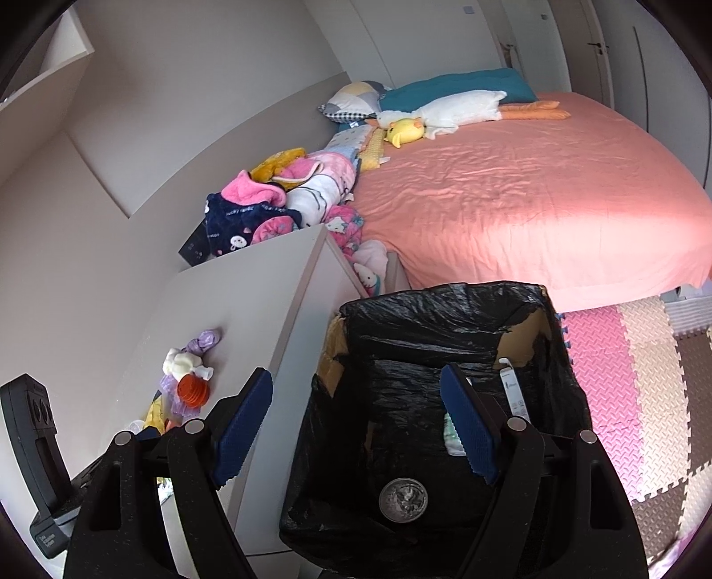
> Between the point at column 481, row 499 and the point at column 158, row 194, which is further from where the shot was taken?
the point at column 158, row 194
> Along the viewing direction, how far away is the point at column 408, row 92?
137.4 cm
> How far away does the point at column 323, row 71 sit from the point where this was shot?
158.6 cm
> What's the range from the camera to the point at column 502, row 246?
70.4 cm
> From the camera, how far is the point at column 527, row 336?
36.5 cm
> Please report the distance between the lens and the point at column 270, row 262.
43.1 cm
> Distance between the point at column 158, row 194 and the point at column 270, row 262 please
49.8 cm
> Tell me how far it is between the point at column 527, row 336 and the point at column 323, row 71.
227.5 cm
